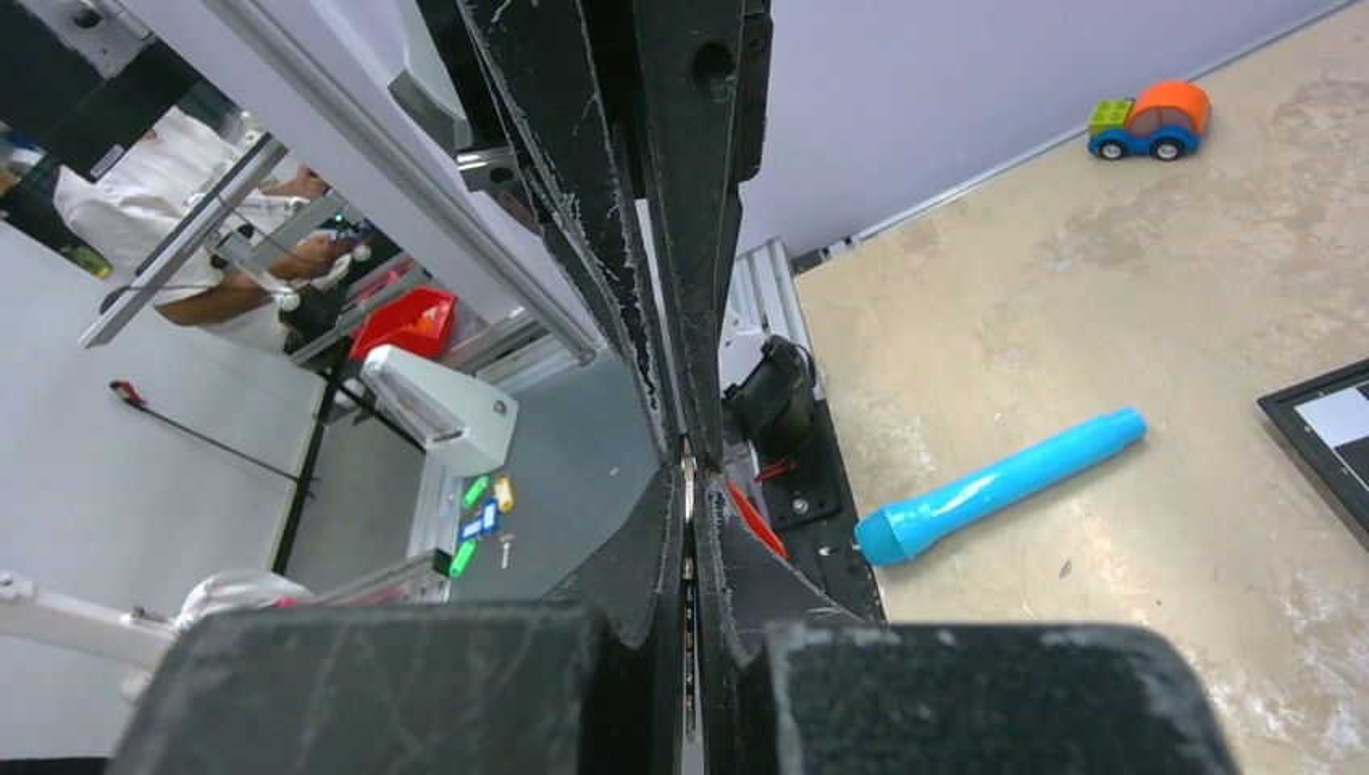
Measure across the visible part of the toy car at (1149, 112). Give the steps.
Actual span: about 6.0 cm
Edge pixels: (1149, 87), (1149, 154)
Span in pixels = 154 - 87 = 67 px
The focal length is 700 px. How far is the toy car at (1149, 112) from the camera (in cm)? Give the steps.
Depth = focal length * actual span / span in pixels = 700 * 6.0 / 67 = 62.7 cm
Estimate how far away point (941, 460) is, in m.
0.62
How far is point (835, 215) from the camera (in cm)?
87.1
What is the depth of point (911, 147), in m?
0.81
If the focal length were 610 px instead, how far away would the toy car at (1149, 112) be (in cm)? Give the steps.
Depth = focal length * actual span / span in pixels = 610 * 6.0 / 67 = 54.6 cm
